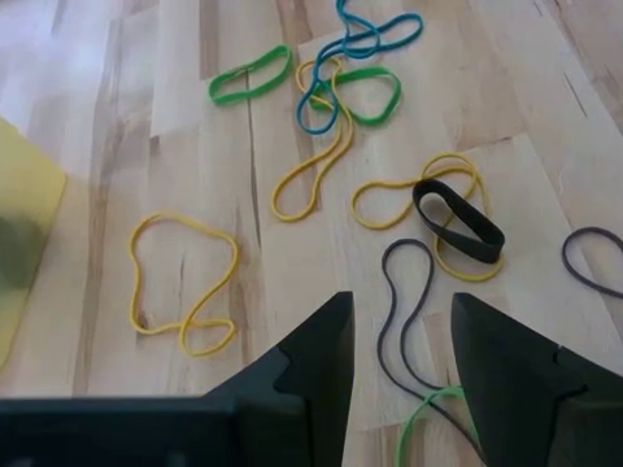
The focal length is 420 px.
Can you see if the black strip at column 482, row 251 is left of the fingertips?
no

Estimate the distance between the fingertips and the yellow bin at column 5, row 180. [centimetres]
31.8 centimetres, roughly.

